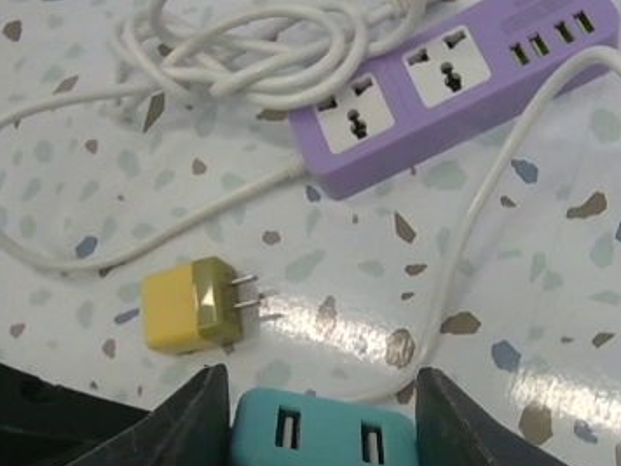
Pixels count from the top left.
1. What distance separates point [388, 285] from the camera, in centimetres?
33.7 cm
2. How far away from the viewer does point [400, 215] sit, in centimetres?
34.7 cm
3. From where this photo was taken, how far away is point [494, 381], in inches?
12.0 in
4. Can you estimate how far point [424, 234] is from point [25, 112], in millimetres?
209 mm
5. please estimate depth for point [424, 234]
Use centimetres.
34.0 cm
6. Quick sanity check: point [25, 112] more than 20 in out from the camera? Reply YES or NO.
NO
